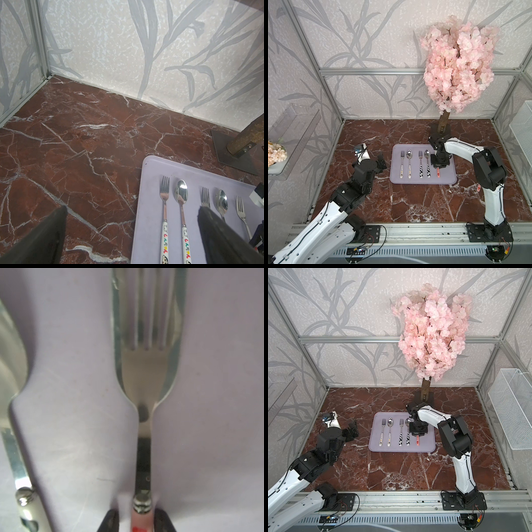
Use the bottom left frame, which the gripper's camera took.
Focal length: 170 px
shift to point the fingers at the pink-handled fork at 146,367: 3 mm to the right; 76 mm up.
